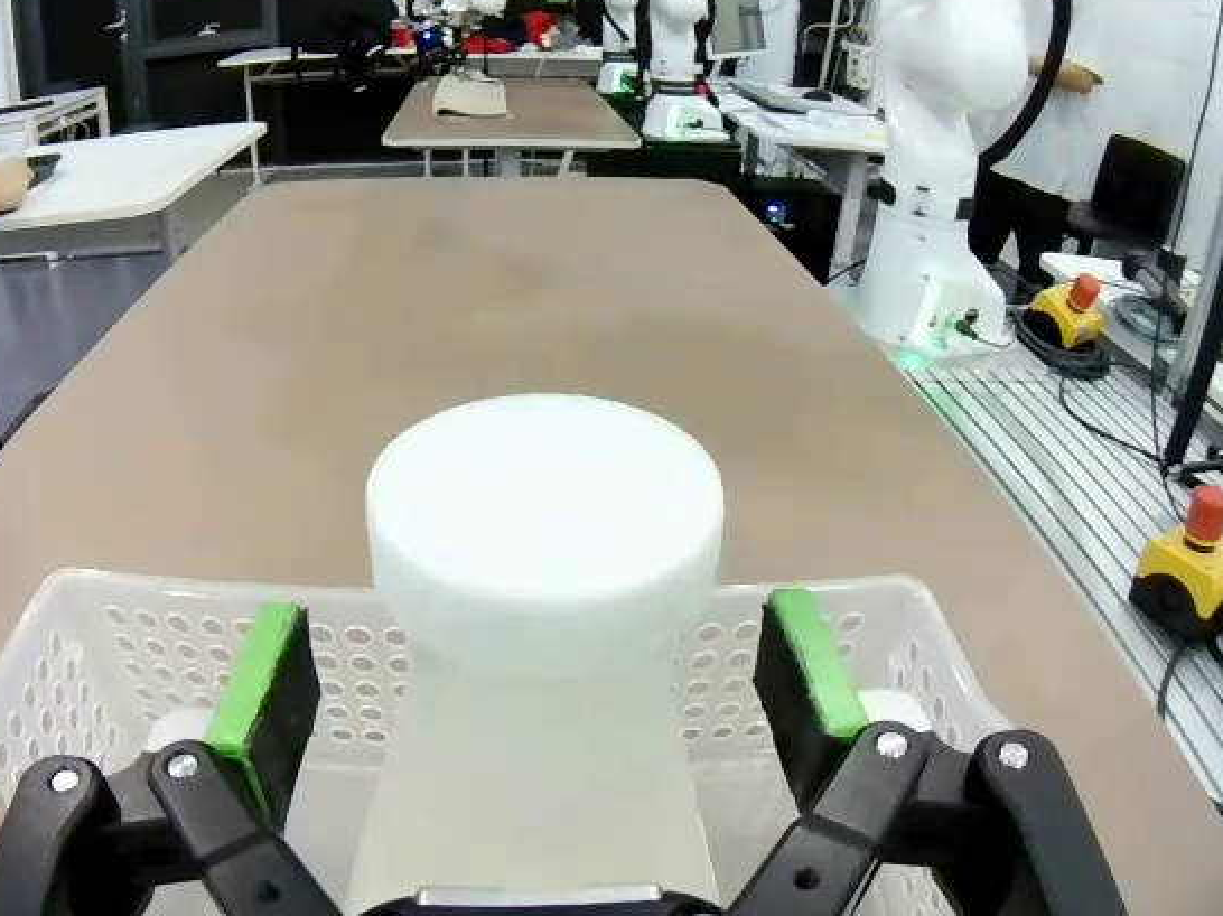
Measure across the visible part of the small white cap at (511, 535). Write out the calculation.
Actual size ≈ 4.8 cm
Endpoints: (370, 535), (720, 535)
Size in the image = 720 − 370 = 350 px
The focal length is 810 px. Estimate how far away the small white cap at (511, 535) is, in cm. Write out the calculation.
Distance from the camera = focal length × actual size ÷ size in the image = 810 × 4.8 ÷ 350 = 11.1 cm
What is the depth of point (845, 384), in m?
0.518
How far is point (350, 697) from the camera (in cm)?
23.9
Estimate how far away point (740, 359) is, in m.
0.546
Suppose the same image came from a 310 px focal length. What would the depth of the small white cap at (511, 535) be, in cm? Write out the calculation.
Distance from the camera = focal length × actual size ÷ size in the image = 310 × 4.8 ÷ 350 = 4.3 cm
